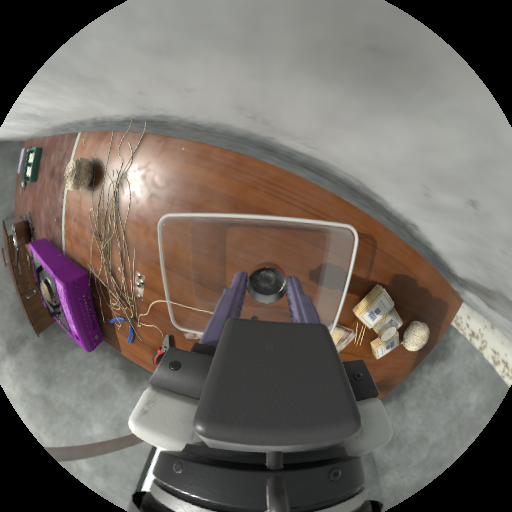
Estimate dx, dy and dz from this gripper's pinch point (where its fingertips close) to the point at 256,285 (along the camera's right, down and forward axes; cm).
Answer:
(-1.0, 0.5, 0.6)

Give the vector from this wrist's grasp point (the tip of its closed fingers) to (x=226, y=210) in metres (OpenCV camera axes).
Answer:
(-0.051, -0.087, 0.062)

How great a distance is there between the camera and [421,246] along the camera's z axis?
26.3 centimetres

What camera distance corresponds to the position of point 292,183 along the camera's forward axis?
0.21 m

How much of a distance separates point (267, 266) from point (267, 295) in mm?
39

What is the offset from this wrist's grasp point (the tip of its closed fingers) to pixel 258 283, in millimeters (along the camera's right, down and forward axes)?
(-8, 3, 5)

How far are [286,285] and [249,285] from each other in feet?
0.12

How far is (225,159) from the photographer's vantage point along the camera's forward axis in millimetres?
208

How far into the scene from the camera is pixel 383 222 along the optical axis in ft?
1.01

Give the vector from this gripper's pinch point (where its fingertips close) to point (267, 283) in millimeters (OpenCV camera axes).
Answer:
(1, 3, 5)

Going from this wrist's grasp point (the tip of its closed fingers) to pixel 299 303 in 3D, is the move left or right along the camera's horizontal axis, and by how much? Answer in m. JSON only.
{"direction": "right", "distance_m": 0.020}

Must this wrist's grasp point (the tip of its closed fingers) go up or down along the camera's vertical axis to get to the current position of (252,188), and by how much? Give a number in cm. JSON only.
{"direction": "up", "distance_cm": 11.5}

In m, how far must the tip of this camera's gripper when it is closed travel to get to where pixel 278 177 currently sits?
0.14

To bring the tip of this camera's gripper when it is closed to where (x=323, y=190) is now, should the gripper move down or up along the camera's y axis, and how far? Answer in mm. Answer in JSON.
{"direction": "up", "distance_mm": 114}

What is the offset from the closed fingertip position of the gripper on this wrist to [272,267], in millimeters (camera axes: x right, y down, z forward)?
(4, -15, -16)

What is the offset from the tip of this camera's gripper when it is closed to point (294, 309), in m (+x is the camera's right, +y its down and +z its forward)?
(0.016, 0.012, -0.052)

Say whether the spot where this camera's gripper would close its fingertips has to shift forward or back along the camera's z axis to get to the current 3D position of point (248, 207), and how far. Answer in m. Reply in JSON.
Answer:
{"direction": "forward", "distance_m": 0.059}

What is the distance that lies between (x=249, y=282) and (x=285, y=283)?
3.6 centimetres

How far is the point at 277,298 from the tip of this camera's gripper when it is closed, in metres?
0.02

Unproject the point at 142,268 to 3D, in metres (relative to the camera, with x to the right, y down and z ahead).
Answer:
(-0.206, 0.023, 0.266)
